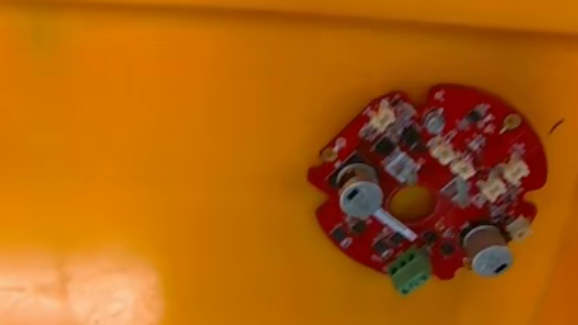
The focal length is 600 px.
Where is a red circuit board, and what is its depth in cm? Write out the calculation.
Position in the image: (472, 154)
Edges: (327, 235), (528, 124)
Size in the image = √((528 - 327)² + (235 - 124)²) = 230 px
True size ≈ 9.0 cm
Distance = focal length · true size / size in the image = 600 · 9.0 / 230 = 23.5 cm
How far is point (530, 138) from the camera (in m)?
0.23
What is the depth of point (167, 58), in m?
0.22
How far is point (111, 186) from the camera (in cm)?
24.2
